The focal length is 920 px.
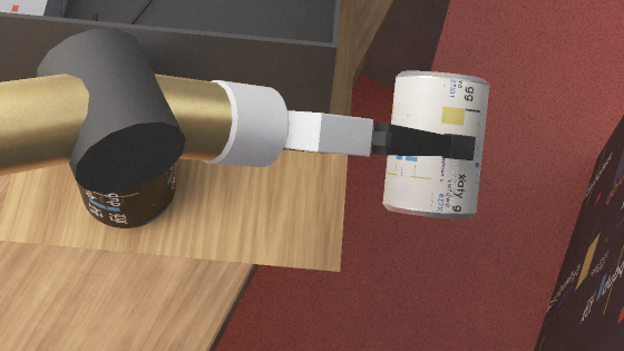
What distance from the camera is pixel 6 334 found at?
2.663 feet

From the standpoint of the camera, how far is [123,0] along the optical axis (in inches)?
39.56

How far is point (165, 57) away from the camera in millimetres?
807

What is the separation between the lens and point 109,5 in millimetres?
1001

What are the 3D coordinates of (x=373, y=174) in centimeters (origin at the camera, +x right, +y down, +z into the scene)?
(11.2, -0.2, 165.9)

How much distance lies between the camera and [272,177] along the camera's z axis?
0.91 m

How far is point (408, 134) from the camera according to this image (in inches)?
24.53

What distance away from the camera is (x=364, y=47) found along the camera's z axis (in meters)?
0.99

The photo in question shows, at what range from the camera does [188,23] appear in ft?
3.26

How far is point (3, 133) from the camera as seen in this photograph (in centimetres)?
48.5
